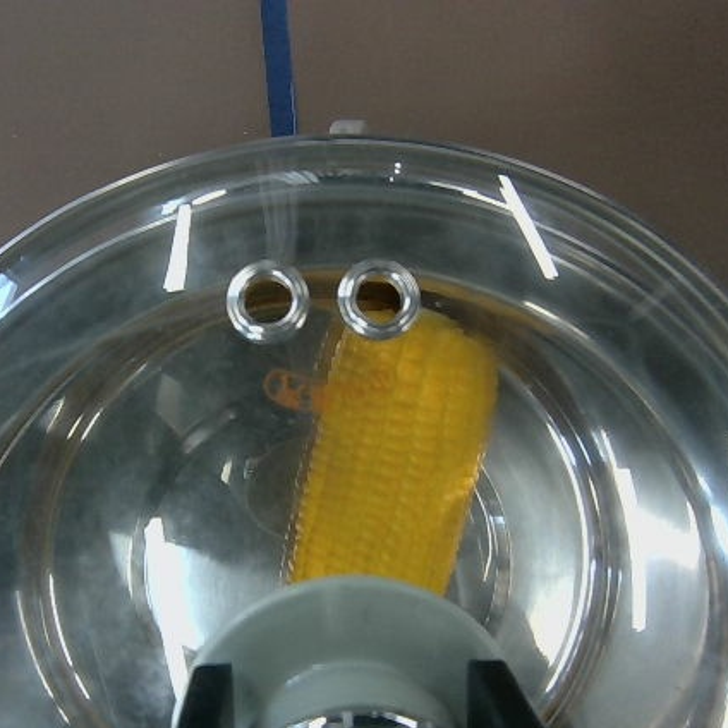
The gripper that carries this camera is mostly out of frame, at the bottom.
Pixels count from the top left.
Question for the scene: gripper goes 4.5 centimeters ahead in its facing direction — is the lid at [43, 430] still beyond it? Yes
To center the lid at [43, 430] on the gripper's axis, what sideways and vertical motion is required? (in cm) 7.8 to the left, 4.9 up
